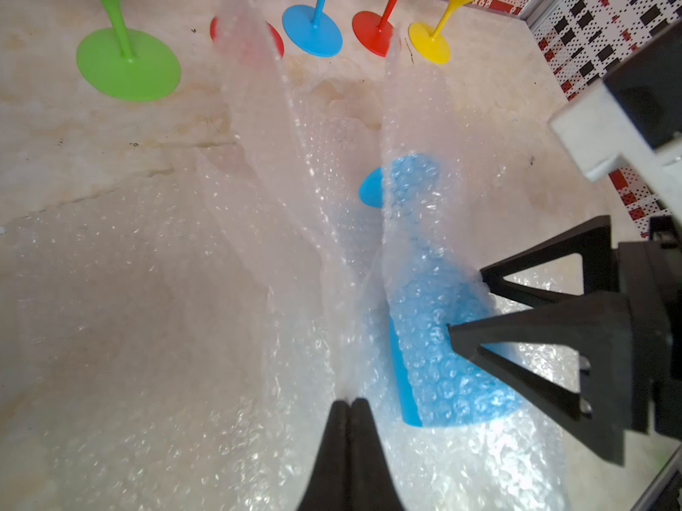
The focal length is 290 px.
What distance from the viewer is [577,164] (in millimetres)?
114

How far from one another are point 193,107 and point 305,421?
0.272 meters

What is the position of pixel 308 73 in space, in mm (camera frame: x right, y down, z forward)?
(-37, -197, 329)

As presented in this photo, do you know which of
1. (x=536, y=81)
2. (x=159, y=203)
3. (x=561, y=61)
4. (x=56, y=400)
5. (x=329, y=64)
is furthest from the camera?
(x=561, y=61)

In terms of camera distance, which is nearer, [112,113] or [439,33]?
[112,113]

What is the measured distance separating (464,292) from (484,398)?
0.057 metres

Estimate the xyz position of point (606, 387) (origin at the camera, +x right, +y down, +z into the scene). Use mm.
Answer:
(103, 48, 109)

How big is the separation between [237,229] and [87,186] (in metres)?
0.108

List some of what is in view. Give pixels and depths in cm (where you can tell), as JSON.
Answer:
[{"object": "blue goblet", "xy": [434, 345], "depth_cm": 17.0}, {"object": "bubble wrap sheet", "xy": [271, 155]}]

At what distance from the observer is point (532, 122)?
47.3 cm

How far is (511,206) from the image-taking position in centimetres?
38.3

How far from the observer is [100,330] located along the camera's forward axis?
194mm

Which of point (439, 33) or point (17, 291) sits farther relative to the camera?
point (439, 33)

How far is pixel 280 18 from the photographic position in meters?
0.340

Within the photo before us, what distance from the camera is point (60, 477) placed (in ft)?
0.552

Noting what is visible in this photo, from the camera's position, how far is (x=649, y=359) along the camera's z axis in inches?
3.79

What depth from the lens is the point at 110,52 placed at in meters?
0.252

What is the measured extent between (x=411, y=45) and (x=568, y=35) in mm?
427
